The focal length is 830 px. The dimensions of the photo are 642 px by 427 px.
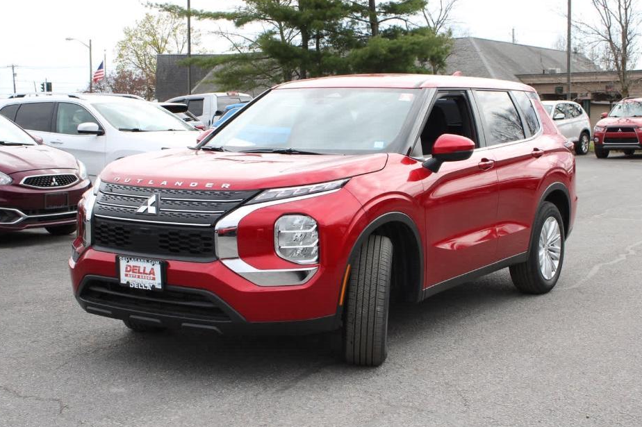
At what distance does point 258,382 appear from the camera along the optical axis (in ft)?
14.9

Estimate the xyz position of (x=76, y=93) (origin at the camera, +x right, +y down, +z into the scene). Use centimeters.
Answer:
(-383, -188, 1299)

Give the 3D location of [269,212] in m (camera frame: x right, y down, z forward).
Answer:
(-0.27, 0.00, 4.28)

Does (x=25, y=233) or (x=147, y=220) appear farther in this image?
(x=25, y=233)

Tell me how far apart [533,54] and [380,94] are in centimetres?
6488

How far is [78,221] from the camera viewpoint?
495cm

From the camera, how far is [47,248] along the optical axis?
9.42m

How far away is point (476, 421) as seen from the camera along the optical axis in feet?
13.1

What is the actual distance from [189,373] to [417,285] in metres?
1.49

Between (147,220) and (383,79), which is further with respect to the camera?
(383,79)

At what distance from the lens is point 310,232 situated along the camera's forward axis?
4.33 m

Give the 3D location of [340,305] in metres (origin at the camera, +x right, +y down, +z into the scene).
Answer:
(0.10, 0.50, 4.47)

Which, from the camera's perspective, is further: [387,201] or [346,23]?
[346,23]

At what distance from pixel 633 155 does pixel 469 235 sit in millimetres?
24887

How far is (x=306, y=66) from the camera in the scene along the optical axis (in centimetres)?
3562

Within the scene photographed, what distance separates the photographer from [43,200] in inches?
373

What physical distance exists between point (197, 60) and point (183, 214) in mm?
34035

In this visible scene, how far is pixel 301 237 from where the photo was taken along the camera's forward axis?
14.2 ft

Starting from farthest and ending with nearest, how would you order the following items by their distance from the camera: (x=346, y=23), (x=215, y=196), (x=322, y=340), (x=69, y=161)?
(x=346, y=23)
(x=69, y=161)
(x=322, y=340)
(x=215, y=196)

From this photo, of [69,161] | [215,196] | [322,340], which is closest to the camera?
[215,196]

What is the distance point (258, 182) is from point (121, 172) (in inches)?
37.2

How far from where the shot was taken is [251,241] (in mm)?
4266

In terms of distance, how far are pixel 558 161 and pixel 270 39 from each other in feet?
98.5
